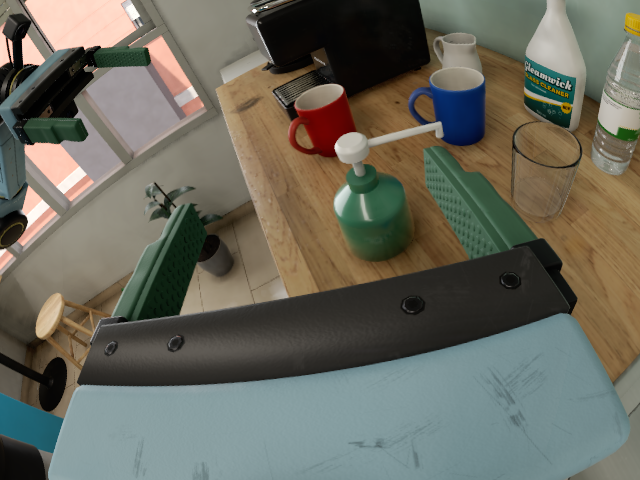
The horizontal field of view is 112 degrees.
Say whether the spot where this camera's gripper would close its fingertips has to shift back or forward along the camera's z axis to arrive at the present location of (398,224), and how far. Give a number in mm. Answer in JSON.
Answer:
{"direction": "forward", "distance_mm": 184}

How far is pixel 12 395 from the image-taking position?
59.49 inches

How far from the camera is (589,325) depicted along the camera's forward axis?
23.9cm

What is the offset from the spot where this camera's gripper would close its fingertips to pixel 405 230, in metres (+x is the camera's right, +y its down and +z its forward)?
(0.099, 0.012, 0.198)

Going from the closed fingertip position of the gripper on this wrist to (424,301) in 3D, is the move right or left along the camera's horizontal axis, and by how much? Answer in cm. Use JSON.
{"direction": "right", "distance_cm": 2.6}

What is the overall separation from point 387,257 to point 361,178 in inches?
3.82

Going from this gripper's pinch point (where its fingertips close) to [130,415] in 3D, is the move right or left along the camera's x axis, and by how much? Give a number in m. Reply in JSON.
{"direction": "left", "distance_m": 0.031}

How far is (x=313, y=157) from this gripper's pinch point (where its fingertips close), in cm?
39.9

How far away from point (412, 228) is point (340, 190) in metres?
0.093

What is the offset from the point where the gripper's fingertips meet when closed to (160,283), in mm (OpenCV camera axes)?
(-53, 39, -39)

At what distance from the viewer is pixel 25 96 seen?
20.7cm

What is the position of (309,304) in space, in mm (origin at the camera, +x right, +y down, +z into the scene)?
(-2, 13, 66)

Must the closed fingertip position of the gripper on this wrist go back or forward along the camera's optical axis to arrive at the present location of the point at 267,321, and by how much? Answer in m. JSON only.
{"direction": "back", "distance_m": 0.086}

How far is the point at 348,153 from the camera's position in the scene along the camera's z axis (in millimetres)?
285

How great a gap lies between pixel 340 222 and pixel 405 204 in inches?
2.81

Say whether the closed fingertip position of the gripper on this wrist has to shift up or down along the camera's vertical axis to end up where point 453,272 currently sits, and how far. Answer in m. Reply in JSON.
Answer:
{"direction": "down", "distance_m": 0.029}

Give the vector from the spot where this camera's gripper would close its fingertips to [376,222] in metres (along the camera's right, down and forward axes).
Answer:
(0.062, 0.005, 0.172)

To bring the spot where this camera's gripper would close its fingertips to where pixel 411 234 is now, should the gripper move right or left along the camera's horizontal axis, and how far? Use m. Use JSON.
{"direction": "right", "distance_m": 0.110}

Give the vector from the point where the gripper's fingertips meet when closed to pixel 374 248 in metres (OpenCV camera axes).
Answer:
(0.064, 0.032, 0.200)

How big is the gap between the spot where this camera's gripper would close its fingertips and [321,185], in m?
0.337
